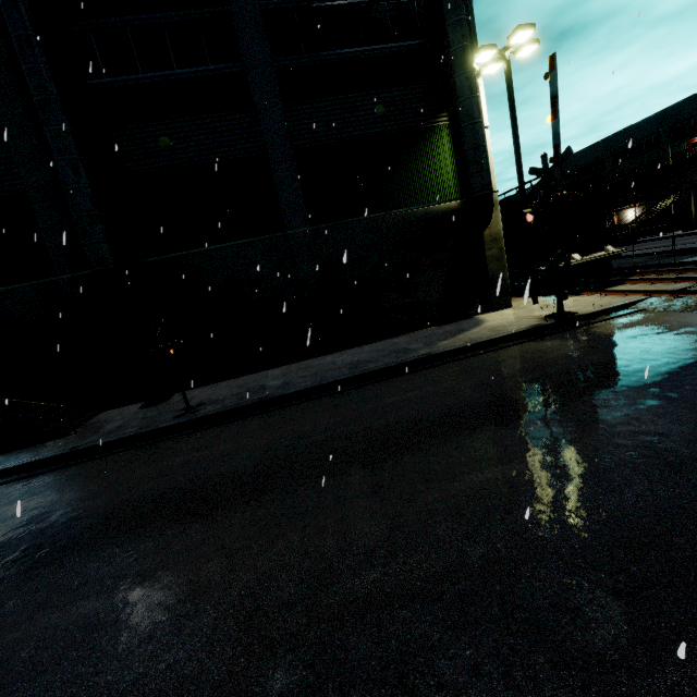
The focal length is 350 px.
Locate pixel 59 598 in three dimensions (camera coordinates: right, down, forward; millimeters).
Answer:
(-3516, 3040, 4238)

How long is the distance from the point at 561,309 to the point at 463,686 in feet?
38.6

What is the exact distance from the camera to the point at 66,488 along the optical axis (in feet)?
24.4

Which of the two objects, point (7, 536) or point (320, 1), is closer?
point (7, 536)

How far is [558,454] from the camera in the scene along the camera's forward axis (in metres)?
4.85

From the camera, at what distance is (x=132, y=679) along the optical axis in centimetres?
306

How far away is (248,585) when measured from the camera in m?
3.79

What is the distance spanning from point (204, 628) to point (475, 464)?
379 centimetres

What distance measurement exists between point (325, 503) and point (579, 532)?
9.96 ft

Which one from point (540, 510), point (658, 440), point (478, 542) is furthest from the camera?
point (658, 440)

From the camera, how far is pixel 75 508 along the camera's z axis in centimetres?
646

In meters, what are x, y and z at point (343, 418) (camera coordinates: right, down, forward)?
(-0.11, 1.58, 7.85)

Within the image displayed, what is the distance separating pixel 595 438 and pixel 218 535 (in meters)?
5.49

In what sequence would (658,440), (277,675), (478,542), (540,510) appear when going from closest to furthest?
(277,675) < (478,542) < (540,510) < (658,440)

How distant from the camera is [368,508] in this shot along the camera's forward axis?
15.2 feet

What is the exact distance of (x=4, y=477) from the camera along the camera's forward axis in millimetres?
8766

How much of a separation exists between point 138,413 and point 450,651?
11655 millimetres

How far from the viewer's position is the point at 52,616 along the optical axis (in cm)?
397

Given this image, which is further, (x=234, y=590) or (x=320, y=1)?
(x=320, y=1)

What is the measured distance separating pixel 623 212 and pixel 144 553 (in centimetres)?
6839

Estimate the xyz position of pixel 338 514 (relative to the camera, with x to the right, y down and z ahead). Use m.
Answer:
(-0.14, 2.21, 4.63)

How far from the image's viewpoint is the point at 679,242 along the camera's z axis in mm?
30562
